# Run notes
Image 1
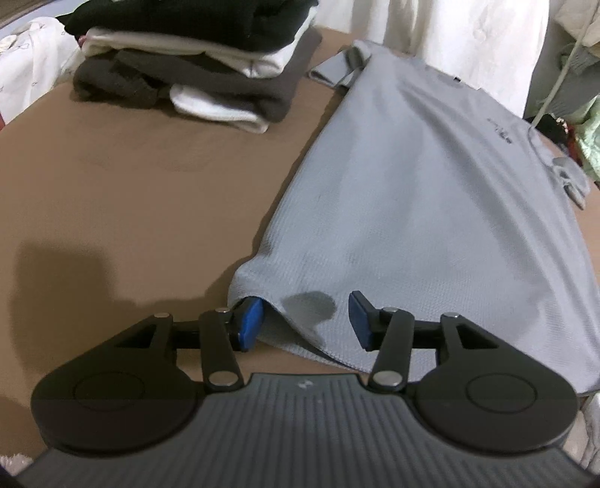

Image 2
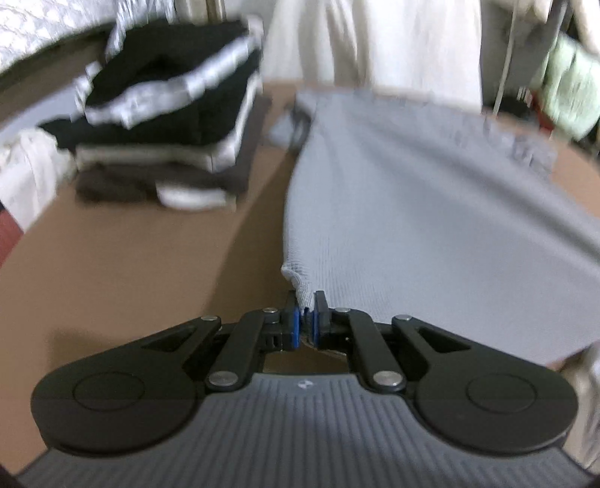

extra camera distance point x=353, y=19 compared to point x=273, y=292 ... 0.409 metres
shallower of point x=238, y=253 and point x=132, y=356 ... point x=132, y=356
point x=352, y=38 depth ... 0.729 metres
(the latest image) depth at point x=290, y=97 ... 0.637 metres
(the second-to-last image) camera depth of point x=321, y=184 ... 0.224 metres
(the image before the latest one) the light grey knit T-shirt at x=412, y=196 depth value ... 0.245 metres
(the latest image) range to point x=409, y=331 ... 0.087 metres
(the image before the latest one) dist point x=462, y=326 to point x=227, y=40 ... 0.286 metres
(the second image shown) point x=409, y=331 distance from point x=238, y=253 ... 0.251 metres
